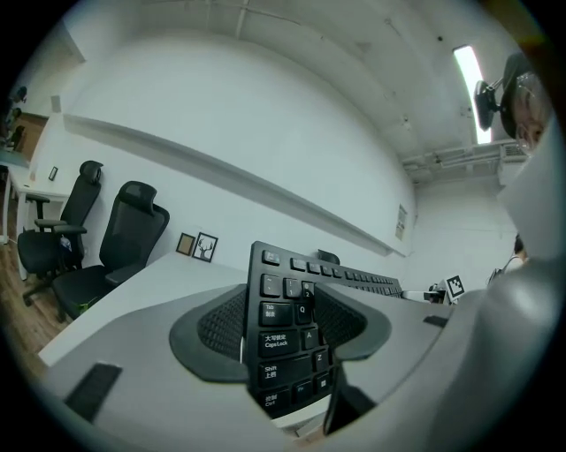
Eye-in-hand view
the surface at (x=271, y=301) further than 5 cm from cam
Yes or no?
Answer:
yes
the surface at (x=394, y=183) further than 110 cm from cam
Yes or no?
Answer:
yes
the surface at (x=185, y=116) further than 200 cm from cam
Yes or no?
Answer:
no
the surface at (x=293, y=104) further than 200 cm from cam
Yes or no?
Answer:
no
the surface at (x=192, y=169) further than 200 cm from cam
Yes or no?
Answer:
no
